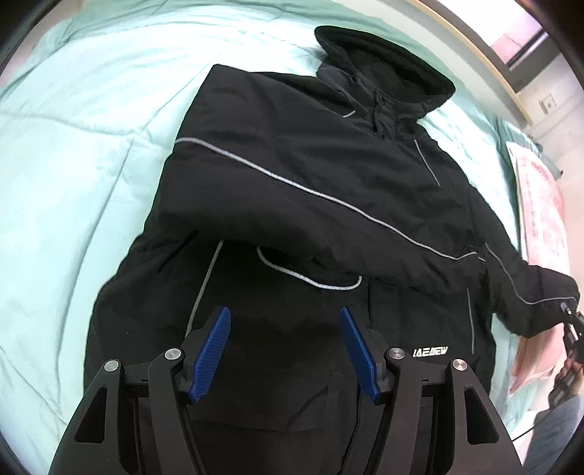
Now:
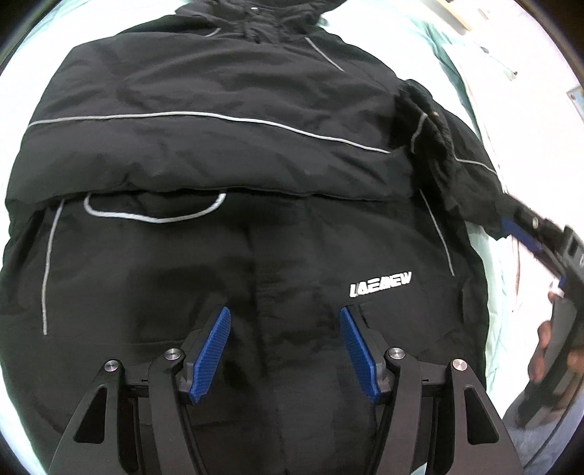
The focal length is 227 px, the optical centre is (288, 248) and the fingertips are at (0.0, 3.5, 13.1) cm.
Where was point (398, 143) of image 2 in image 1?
[462, 252]
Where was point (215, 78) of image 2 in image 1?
[358, 173]
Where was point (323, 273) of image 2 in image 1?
[400, 339]
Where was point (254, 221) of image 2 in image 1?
[374, 299]
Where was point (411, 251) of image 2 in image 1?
[451, 332]
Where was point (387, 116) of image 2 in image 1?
[460, 229]
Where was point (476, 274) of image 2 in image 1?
[488, 355]
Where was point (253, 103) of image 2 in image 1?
[382, 207]
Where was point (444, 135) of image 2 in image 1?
[500, 252]
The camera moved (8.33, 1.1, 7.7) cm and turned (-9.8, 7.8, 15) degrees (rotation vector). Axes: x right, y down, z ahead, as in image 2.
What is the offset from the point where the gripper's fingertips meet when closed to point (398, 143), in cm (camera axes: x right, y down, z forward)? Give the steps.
In image 1: (462, 252)
Lens distortion: too large to triangulate
Estimated depth ≈ 19.9 cm
Right of the camera ≈ 11.6 cm
Down from the camera ≈ -11.1 cm
Offset = (right, down, depth) − fingertips = (11.6, -11.1, 19.9) − (0.0, 3.5, 13.1) = (11.6, -14.6, 6.8) cm
Is that point where the fingertips would close? no
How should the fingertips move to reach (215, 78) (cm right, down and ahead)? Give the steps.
In image 1: (358, 173)
Lens distortion: too large to triangulate
Estimated depth ≈ 14.9 cm
Right of the camera ≈ -6.4 cm
Down from the camera ≈ -14.9 cm
Offset = (right, down, depth) − fingertips = (-6.4, -14.9, 14.9) − (0.0, 3.5, 13.1) = (-6.4, -18.4, 1.8) cm
Is that point where the fingertips would close? no
